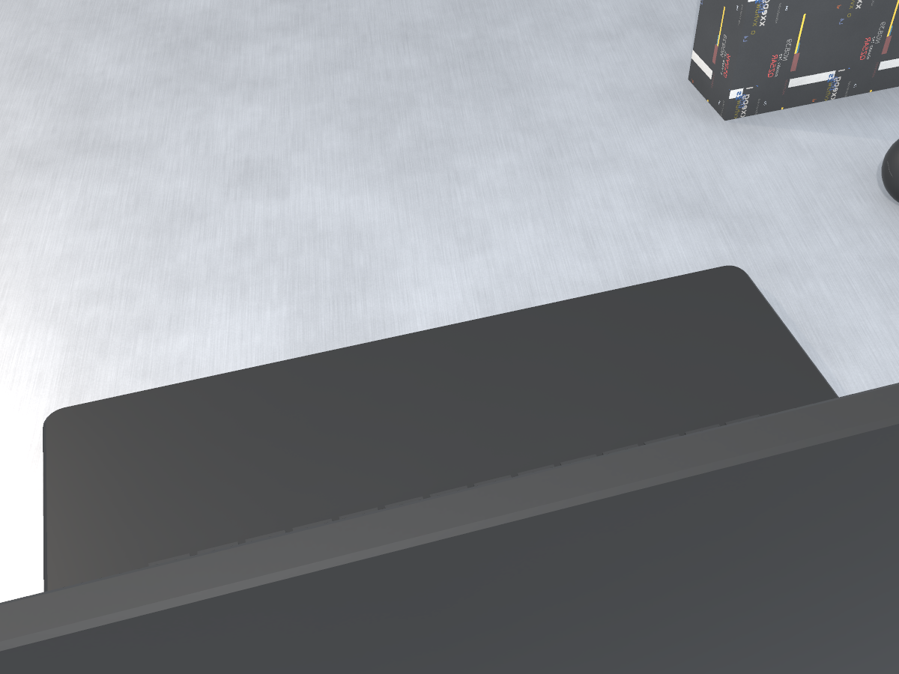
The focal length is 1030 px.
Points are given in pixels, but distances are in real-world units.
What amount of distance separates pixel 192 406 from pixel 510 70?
33.9 cm

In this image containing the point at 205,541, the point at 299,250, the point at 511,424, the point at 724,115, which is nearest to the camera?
the point at 205,541

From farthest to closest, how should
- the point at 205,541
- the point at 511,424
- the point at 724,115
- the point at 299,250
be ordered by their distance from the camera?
the point at 724,115 → the point at 299,250 → the point at 511,424 → the point at 205,541

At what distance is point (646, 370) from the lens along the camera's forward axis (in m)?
0.472

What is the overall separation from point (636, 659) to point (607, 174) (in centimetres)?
40.5

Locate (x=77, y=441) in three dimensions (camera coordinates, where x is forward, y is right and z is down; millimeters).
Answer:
(449, -162, 46)

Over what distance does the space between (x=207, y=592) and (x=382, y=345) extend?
330 mm

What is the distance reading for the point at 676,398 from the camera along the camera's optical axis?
1.506ft

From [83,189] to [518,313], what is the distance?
10.83 inches

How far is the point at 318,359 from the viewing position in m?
0.481

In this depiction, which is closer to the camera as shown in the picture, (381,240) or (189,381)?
(189,381)

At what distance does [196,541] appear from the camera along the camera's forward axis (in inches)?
16.20

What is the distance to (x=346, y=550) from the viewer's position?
16.2 cm

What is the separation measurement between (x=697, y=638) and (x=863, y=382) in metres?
0.286

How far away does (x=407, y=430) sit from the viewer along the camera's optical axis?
44.9cm

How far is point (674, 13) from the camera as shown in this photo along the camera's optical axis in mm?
730

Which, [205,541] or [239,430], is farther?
[239,430]

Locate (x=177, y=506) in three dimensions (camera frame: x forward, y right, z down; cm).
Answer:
(42.3, -11.2, 7.0)

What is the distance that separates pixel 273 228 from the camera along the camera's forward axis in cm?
56.9

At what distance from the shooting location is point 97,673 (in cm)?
16.6

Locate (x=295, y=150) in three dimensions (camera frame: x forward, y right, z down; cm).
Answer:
(62.1, -9.3, -11.2)

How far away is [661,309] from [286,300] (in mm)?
188

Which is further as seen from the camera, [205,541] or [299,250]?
[299,250]
